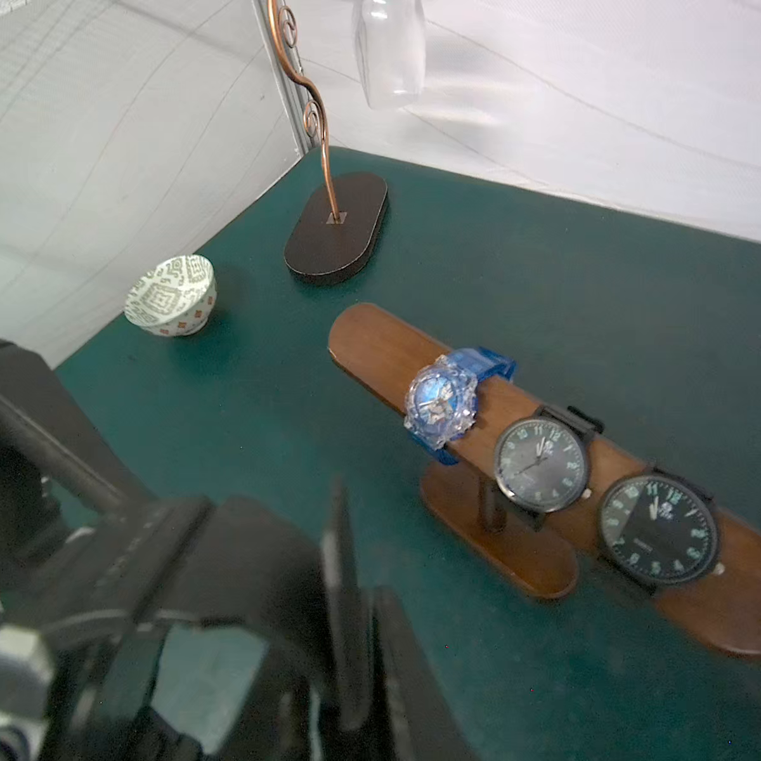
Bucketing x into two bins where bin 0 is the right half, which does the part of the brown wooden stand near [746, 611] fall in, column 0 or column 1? column 0
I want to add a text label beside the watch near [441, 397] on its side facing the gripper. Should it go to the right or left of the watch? left
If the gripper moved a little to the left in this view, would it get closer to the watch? no
